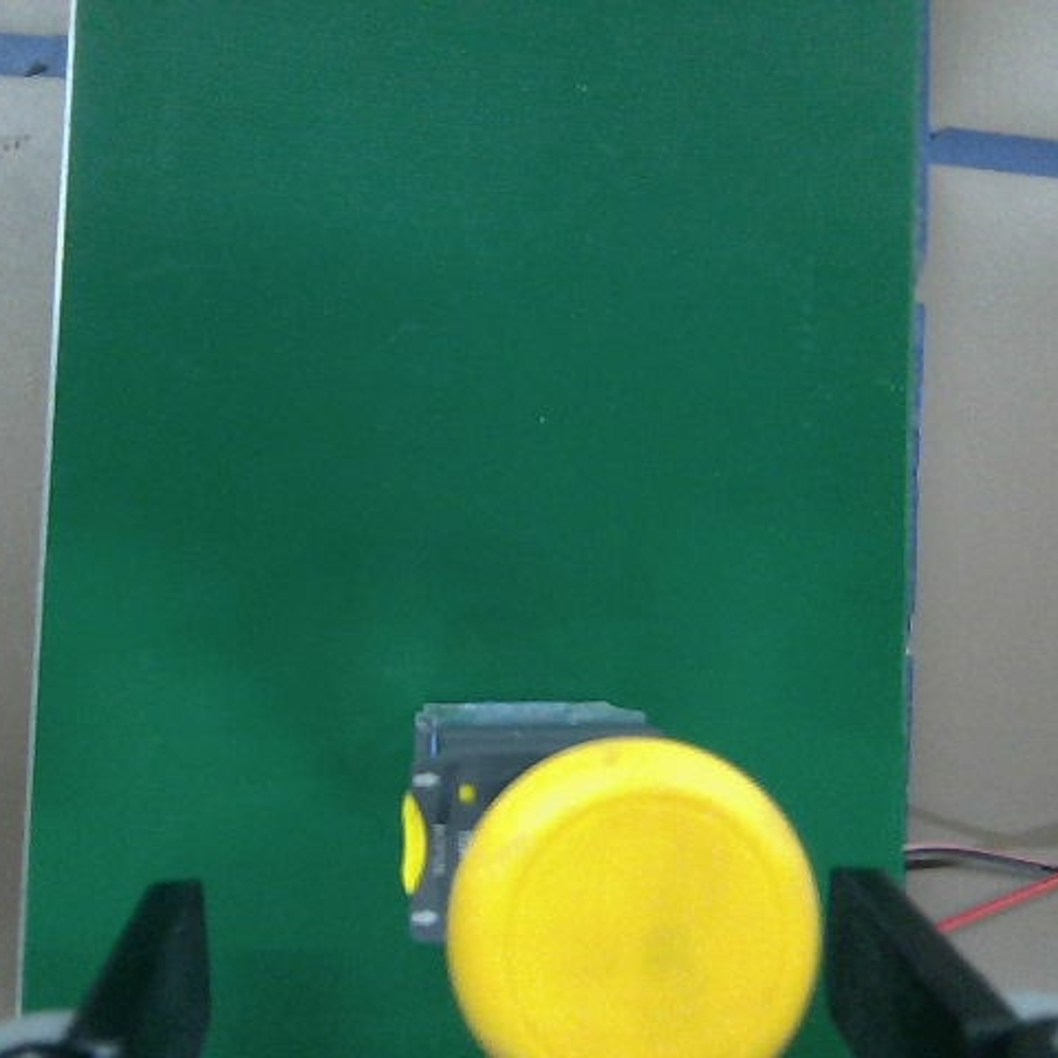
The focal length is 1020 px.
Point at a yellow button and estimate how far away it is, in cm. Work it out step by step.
Position in the image: (638, 920)
Endpoints: (452, 897), (816, 897)
Span in the image = 816 − 452 = 364 px
Physical span ≈ 4.2 cm
Depth = focal length × physical span / span in the image = 1020 × 4.2 / 364 = 11.8 cm
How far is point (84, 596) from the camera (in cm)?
16.6
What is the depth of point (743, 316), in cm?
18.1
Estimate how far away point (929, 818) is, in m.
0.256
